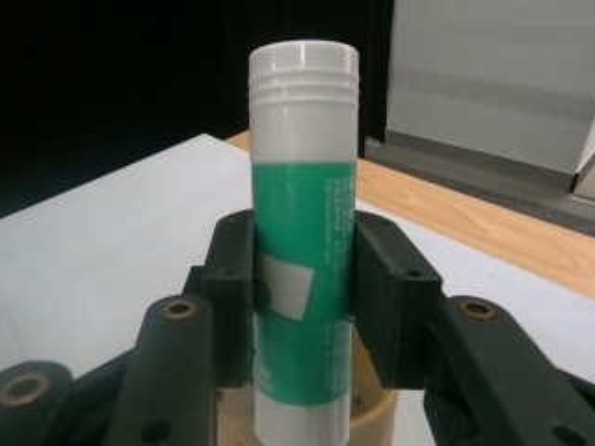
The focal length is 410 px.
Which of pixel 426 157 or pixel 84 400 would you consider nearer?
pixel 84 400

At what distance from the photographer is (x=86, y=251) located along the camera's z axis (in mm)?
356

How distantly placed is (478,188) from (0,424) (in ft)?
5.397

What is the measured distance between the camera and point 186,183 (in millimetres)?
444

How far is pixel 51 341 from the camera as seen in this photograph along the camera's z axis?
27.5 centimetres

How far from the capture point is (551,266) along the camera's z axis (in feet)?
1.073

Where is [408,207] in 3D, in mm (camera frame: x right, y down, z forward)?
(108, -16, 407)

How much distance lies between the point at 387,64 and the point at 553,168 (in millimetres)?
714

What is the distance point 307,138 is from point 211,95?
2.614ft

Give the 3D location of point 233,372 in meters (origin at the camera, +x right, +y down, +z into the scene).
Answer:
(-0.012, 0.028, 0.075)

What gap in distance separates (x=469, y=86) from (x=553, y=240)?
1335 millimetres

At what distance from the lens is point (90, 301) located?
0.998 feet

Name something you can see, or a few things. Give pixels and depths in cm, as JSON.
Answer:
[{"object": "glue stick", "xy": [302, 251], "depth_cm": 9.1}]

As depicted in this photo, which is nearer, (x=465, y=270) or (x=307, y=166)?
(x=307, y=166)

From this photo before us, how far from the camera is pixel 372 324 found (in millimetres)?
87

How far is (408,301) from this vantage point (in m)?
0.075

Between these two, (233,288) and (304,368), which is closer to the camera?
(233,288)

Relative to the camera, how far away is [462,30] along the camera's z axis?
1.438 meters
